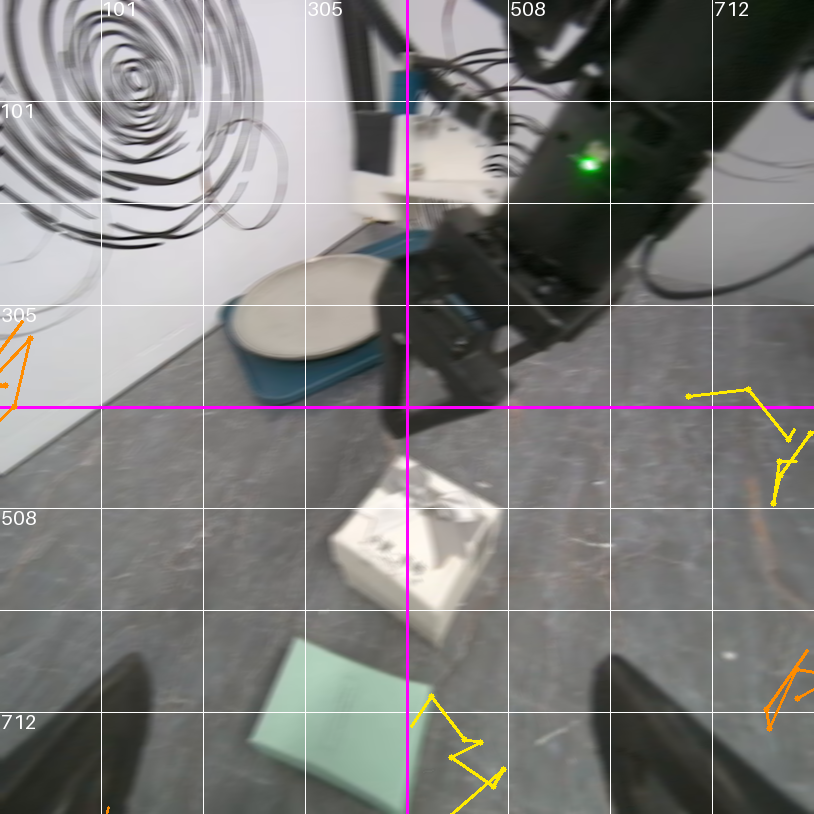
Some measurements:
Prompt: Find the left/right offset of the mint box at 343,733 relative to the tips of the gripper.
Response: Left by 0.6 inches.

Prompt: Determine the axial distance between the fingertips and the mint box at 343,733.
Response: 2.8 inches.

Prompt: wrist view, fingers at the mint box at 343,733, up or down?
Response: Down.

